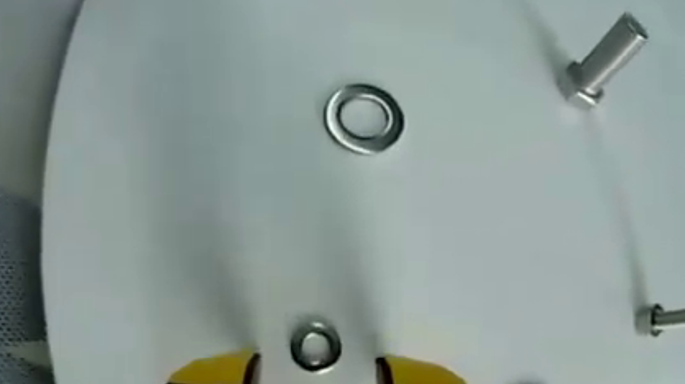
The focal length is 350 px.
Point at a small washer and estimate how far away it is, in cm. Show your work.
Position in the image: (317, 345)
Opposite edges: (289, 345), (340, 345)
Span in the image = 340 − 289 = 51 px
Actual span ≈ 1.9 cm
Depth = focal length × actual span / span in the image = 350 × 1.9 / 51 = 13.0 cm
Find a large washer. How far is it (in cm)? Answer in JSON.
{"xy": [365, 118], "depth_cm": 14.8}
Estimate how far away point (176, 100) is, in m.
0.154
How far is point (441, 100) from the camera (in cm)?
15.2
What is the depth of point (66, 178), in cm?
14.5
